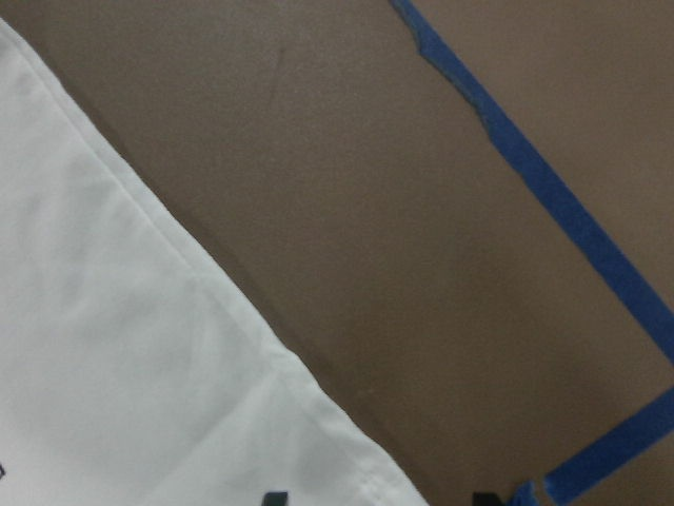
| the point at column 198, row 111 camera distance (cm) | 18.5 |
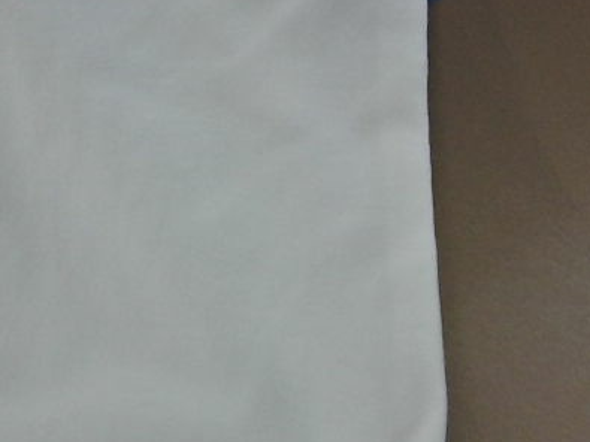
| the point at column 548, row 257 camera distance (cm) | 21.0 |
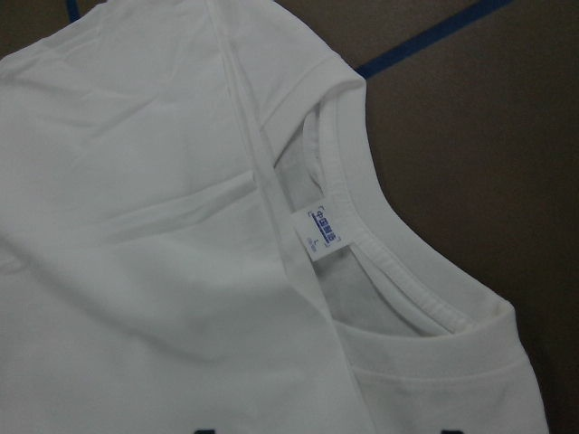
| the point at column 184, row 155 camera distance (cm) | 27.8 |
